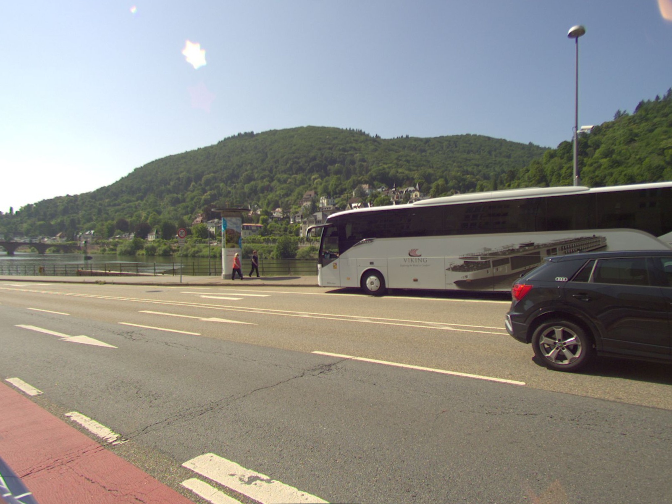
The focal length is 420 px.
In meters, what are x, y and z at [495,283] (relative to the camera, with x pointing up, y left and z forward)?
(-1.06, -5.42, 14.48)

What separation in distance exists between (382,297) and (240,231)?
40.7 ft

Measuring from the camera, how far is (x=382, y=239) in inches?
649

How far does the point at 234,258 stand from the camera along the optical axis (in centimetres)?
2479

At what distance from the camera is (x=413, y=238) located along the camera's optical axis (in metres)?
15.9

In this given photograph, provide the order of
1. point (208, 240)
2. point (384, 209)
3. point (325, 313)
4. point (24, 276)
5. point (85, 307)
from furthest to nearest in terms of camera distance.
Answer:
point (24, 276) > point (208, 240) > point (384, 209) > point (85, 307) > point (325, 313)

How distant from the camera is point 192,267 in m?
30.0

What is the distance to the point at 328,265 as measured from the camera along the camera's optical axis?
699 inches

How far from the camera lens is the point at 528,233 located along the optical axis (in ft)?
45.3

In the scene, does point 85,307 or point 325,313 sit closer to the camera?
point 325,313

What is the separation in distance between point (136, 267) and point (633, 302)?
33.3 meters

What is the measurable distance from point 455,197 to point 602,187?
4.37m

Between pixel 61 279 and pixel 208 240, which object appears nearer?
pixel 208 240

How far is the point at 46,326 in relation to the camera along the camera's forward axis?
9.60 m

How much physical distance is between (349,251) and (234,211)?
412 inches

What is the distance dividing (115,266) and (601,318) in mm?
35512

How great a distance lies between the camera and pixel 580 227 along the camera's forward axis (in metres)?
13.1

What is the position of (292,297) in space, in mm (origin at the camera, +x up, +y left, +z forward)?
(-1805, 1786, 17197)

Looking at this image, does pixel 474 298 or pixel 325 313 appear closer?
pixel 325 313

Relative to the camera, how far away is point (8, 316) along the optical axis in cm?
1170

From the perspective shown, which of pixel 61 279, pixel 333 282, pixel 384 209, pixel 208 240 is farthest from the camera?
pixel 61 279

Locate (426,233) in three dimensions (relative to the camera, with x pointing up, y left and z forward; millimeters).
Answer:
(669, -3326, 15646)

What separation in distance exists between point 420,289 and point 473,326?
665 centimetres
